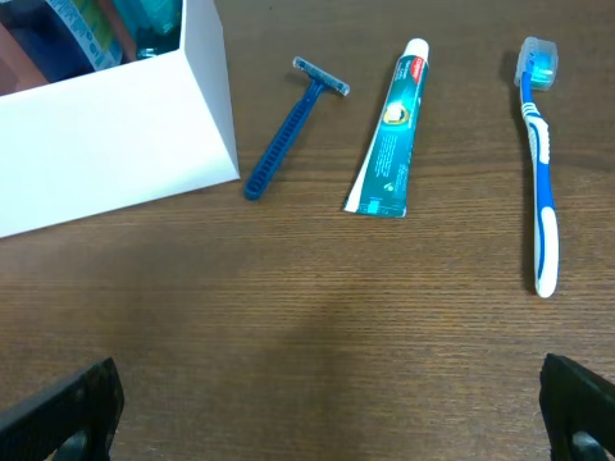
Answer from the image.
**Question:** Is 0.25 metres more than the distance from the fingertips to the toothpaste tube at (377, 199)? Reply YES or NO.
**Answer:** YES

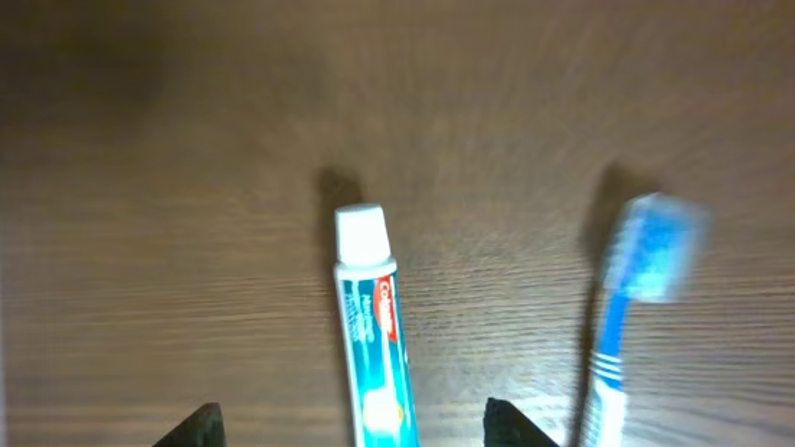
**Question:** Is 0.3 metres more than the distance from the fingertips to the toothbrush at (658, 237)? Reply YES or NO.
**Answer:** YES

